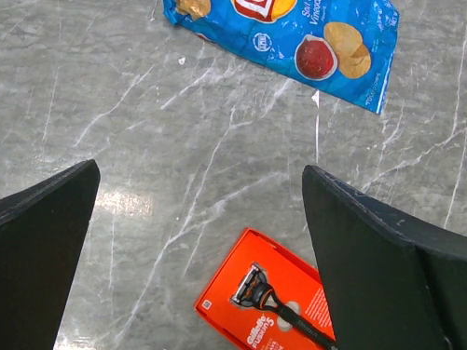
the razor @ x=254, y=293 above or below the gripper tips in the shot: below
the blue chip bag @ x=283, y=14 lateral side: right
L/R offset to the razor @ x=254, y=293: right: 4.8 cm
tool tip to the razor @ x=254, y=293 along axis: 2.4 cm
